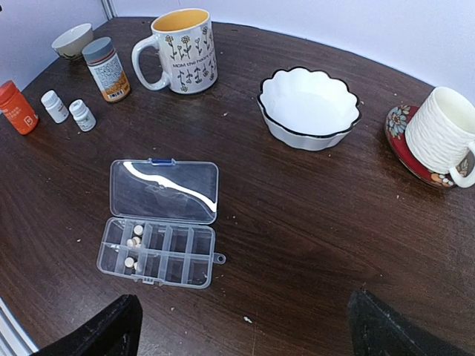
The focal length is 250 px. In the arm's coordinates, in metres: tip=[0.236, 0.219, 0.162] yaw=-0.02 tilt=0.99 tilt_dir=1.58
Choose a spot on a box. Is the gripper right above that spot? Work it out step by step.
Box: pixel (165, 191)
Going straight down, the gripper lands at: (252, 317)
Offset right in the picture: about -0.091 m
Offset up in the picture: about 0.129 m
Picture right, in the arm's axes = (cos(yaw), sin(yaw)) = (cos(-0.02), sin(-0.02)) = (1.000, -0.020)
Picture up, in the arm's axes = (-sin(yaw), cos(yaw)) = (0.020, 1.000)
Move = offset right * picture right + offset up * picture up = -0.091 * (1.000, -0.020) + 0.129 * (0.020, 1.000) = (-0.088, 0.131) m
Goal = tip + move = (0.236, 0.219) + (-0.088, 0.131) = (0.148, 0.350) m
Length of the move = sqrt((-0.088)^2 + 0.131^2) = 0.158 m
Lined up (within 0.02 m)? 0.158 >= 0.02, so no
